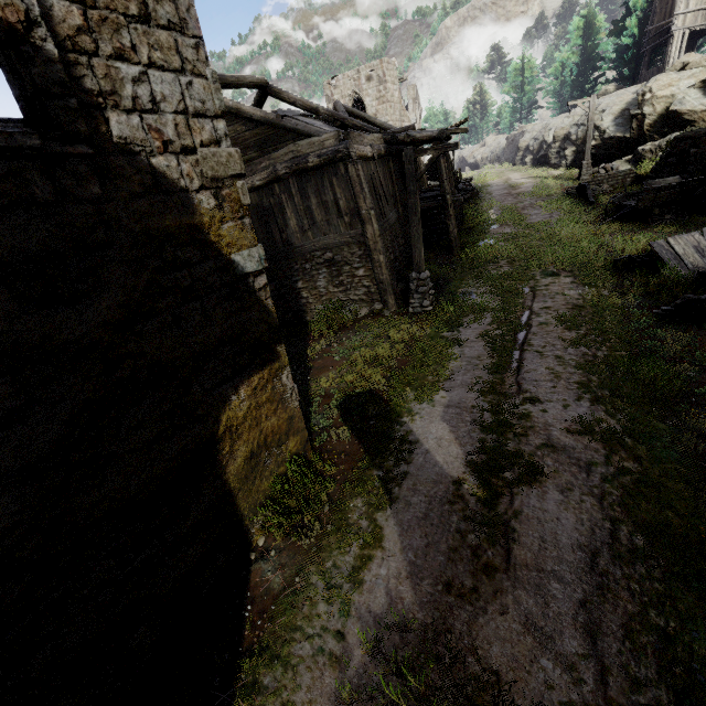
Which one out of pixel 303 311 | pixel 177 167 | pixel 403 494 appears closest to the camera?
pixel 177 167

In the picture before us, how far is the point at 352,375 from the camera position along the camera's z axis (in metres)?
9.09

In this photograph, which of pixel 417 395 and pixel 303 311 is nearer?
pixel 417 395

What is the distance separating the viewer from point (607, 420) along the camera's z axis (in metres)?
6.23

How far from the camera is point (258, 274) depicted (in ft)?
17.9

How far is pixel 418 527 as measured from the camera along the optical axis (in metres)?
5.24

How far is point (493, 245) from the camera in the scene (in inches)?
564

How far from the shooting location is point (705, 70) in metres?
20.8

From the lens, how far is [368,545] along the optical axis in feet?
17.0

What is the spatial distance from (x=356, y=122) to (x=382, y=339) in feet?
31.8

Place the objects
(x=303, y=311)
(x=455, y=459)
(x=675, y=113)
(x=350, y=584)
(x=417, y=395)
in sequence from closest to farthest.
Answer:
1. (x=350, y=584)
2. (x=455, y=459)
3. (x=417, y=395)
4. (x=303, y=311)
5. (x=675, y=113)

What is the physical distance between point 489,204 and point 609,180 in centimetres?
651

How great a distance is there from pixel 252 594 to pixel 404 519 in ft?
8.09

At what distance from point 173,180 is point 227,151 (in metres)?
0.99

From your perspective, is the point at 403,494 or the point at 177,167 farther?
the point at 403,494

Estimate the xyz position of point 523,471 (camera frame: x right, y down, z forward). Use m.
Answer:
(2.72, 1.89, 5.64)

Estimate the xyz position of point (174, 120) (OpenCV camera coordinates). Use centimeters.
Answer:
(-208, -272, 413)

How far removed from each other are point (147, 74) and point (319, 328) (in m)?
8.91

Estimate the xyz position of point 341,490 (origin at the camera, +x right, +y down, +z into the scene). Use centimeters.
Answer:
(-21, 247, 635)

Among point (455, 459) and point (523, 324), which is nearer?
point (455, 459)

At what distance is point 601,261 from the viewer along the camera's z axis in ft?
37.9

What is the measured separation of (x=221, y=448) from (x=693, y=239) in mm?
13504

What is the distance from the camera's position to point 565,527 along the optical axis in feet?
15.9
